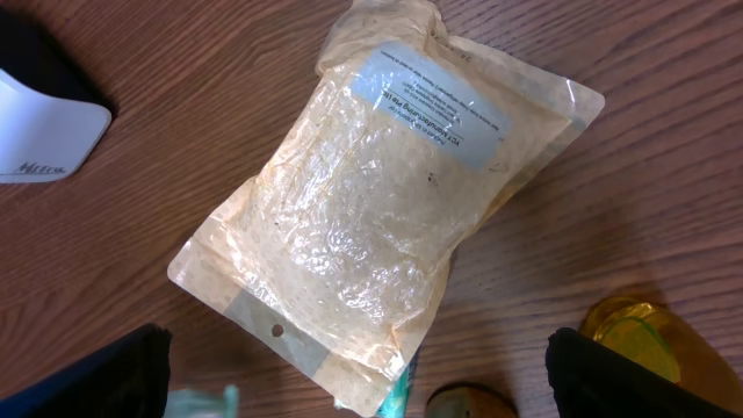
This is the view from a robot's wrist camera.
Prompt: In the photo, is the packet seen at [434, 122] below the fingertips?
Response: No.

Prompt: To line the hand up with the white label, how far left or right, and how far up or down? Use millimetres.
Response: You'd go 20 millimetres to the right and 48 millimetres up.

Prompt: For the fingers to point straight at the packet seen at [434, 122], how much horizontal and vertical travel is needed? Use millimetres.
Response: 32 millimetres to the right and 32 millimetres up.

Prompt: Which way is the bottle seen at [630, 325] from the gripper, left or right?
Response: From what I can see, right.

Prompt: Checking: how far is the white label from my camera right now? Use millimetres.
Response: Close to 183 millimetres.

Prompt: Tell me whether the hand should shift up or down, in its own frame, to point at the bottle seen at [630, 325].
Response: In the gripper frame, the vertical direction toward the bottle seen at [630, 325] is down.

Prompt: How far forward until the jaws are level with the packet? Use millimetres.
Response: Around 116 millimetres forward.

